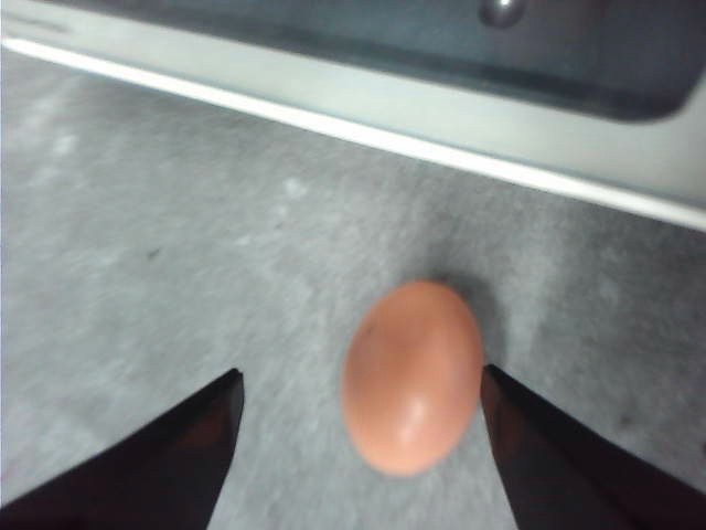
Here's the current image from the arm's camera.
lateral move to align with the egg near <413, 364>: right 0.014 m
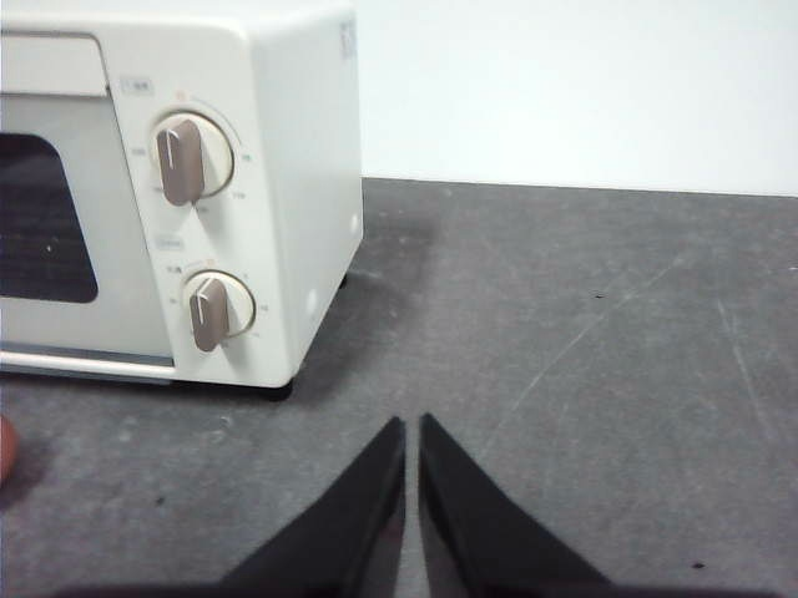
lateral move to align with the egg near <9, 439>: left 0.192 m
